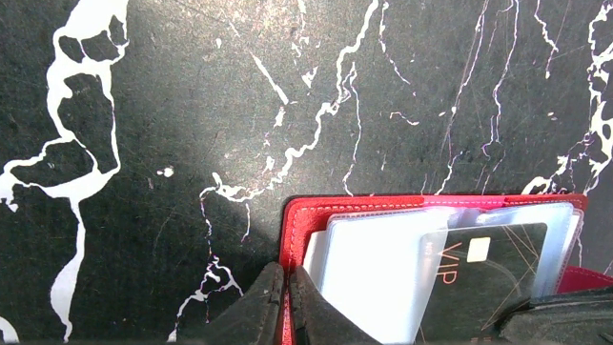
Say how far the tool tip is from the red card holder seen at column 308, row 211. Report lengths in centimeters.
2.5 cm

